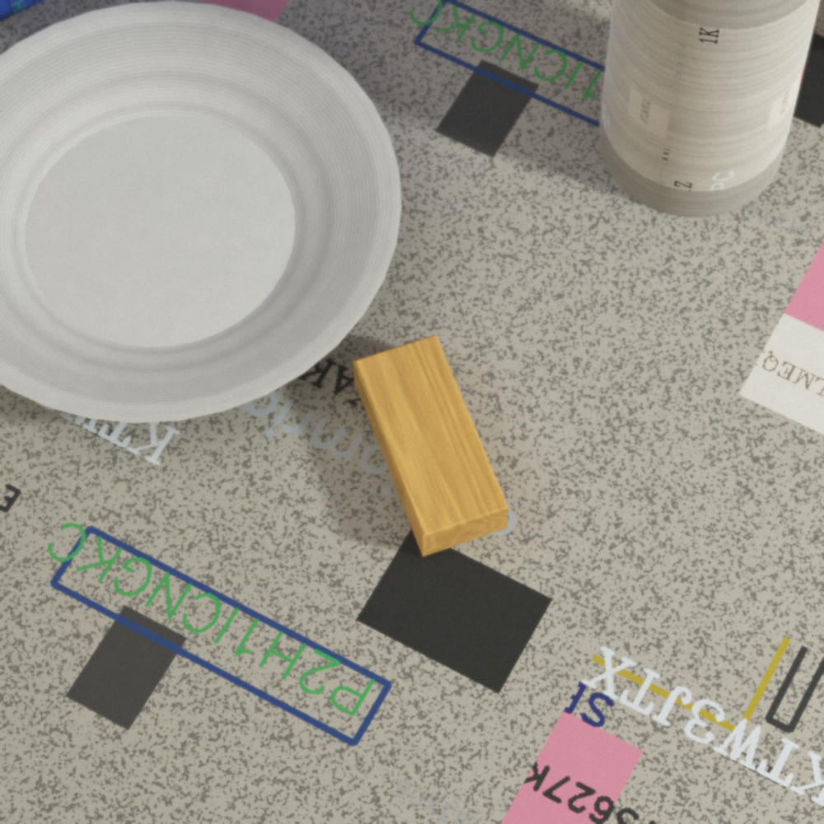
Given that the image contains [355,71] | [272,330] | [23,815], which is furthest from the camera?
[355,71]

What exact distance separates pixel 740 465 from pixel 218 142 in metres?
0.187

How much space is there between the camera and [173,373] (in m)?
0.685

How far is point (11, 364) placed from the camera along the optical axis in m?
0.680

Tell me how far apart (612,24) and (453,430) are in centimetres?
12.4

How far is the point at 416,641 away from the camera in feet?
2.163

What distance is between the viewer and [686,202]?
713mm

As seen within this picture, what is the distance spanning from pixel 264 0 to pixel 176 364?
138mm

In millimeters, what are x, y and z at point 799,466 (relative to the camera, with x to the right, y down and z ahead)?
(111, 16, 682)

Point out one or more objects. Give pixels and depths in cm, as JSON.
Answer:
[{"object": "block", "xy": [430, 445], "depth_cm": 67.0}]

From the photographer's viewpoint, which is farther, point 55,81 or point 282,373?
point 55,81

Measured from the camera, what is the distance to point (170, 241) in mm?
713

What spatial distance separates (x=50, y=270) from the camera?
709 mm

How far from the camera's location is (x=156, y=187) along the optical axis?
0.722 meters

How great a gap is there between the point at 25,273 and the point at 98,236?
0.081 feet

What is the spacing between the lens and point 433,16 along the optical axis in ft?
2.475

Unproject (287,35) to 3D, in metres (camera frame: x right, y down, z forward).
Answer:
(-0.038, -0.115, 0.729)
